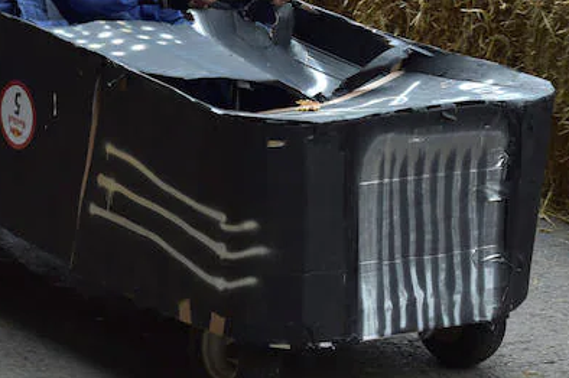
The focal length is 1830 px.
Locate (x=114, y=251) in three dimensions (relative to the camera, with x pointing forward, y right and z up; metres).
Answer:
(6.47, -0.60, -0.22)

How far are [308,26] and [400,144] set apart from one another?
1389mm

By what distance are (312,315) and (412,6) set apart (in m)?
3.28

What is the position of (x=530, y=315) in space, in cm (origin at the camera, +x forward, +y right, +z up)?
(755, 100, -51)

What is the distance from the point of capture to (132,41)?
6.72 m

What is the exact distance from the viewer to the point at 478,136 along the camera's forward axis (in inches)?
248

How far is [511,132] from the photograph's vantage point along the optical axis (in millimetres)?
6351

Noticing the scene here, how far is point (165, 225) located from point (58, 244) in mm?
639

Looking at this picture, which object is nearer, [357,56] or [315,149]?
[315,149]

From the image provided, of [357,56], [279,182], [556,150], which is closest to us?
[279,182]

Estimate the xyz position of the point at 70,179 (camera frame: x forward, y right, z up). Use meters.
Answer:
(6.61, -0.78, 0.03)

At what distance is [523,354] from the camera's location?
7154 mm

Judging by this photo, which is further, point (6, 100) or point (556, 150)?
point (556, 150)

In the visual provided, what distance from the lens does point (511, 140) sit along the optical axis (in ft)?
20.9

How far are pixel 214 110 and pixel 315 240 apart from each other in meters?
0.54

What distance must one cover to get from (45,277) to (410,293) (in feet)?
6.78

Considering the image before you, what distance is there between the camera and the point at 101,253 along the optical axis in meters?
6.52

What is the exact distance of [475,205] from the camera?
6379 millimetres

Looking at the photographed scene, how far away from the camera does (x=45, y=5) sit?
745cm

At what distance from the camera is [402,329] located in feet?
20.6

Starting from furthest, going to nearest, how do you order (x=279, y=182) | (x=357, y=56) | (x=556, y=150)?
(x=556, y=150) → (x=357, y=56) → (x=279, y=182)

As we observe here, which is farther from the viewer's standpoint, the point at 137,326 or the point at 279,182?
the point at 137,326

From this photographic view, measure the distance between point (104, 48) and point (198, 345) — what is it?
1115mm
